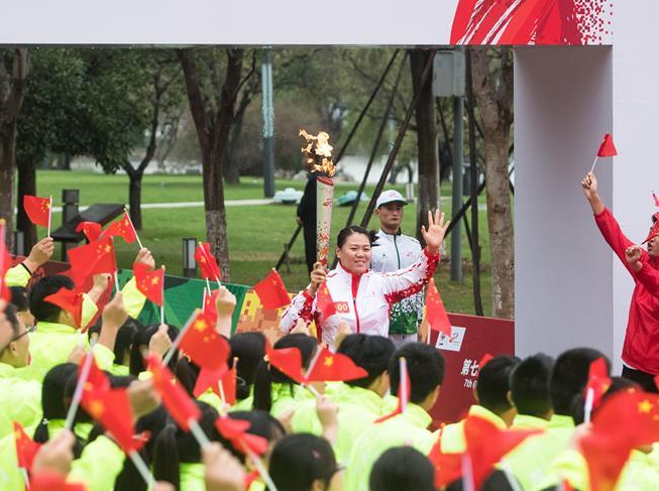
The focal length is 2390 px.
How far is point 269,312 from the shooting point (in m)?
15.2

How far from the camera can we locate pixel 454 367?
1604 centimetres

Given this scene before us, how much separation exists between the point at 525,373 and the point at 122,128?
25.4 m

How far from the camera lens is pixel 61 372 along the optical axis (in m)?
8.11

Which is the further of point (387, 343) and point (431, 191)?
point (431, 191)

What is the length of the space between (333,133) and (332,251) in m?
40.0

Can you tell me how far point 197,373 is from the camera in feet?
30.8

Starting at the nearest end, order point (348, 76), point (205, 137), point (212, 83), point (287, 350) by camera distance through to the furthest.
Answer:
point (287, 350) → point (205, 137) → point (212, 83) → point (348, 76)

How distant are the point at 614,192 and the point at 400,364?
242 inches

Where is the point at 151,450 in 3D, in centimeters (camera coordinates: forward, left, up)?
(744, 55, -64)

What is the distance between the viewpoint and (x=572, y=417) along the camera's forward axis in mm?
7942

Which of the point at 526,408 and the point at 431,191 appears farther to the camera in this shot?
the point at 431,191

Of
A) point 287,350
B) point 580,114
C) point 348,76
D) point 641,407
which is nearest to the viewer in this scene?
point 641,407

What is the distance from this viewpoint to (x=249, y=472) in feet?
22.8

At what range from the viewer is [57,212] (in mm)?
56395

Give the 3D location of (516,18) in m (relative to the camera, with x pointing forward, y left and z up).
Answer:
(14.13, -1.10, 1.34)

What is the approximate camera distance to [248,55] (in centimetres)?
4314

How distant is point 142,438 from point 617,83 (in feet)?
27.3

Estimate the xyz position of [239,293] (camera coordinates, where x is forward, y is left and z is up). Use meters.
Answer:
(16.87, 0.63, -0.34)

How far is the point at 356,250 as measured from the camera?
40.5ft

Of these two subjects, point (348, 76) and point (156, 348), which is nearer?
point (156, 348)

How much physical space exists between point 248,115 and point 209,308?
65.9 m

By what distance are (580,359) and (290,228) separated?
138 ft
